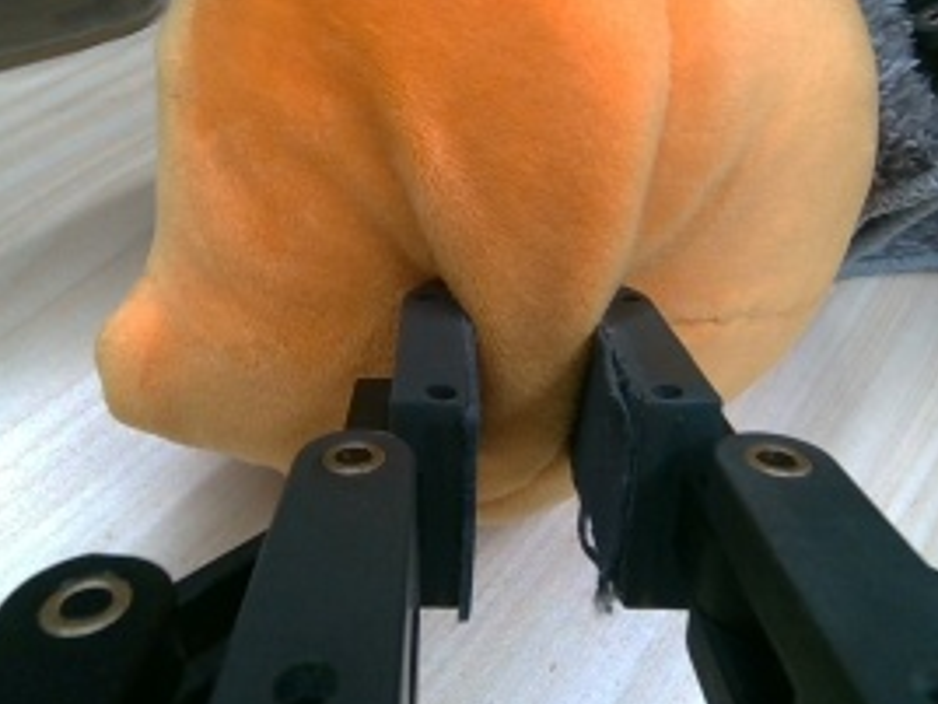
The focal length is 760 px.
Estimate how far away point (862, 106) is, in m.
0.109
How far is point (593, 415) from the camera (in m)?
0.093
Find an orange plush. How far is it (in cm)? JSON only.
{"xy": [502, 148], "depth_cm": 8.5}
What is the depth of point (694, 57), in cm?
10.5
